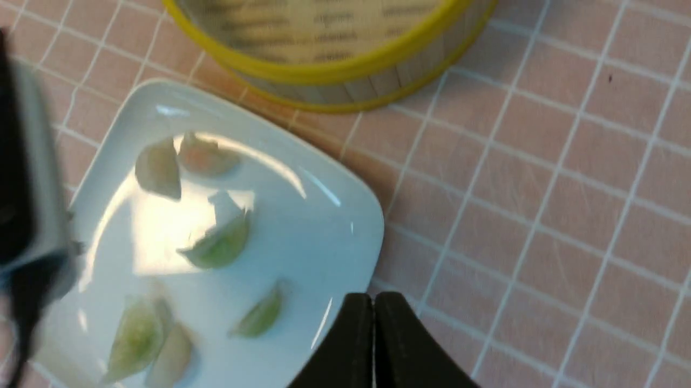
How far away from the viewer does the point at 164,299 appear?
0.38m

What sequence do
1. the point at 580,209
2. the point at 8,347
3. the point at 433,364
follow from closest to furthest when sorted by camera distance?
1. the point at 433,364
2. the point at 580,209
3. the point at 8,347

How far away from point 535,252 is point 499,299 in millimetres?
40

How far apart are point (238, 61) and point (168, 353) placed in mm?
218

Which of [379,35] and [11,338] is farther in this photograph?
[11,338]

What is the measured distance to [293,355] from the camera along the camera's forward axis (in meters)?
0.35

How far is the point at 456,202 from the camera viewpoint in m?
0.34

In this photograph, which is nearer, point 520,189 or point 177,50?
point 520,189

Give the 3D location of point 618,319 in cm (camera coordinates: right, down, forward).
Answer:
(16.9, 7.5, 31.6)

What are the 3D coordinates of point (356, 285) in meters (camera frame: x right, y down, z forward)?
(0.000, 0.057, 0.340)

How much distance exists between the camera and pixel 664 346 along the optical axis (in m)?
0.31

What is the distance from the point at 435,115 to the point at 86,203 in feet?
0.93

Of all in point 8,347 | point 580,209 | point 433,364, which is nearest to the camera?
point 433,364

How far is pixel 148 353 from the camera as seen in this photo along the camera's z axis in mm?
365

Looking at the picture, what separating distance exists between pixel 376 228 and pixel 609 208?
6.11 inches

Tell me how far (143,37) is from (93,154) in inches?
4.21

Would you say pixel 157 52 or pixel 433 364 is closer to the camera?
pixel 433 364

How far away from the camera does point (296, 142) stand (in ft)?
1.17

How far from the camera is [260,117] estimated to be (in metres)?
0.36

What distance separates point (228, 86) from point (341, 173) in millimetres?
127

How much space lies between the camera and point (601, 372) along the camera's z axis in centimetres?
31.3

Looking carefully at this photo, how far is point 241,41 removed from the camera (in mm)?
363

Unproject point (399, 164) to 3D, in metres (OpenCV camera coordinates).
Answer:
(0.032, -0.028, 0.357)
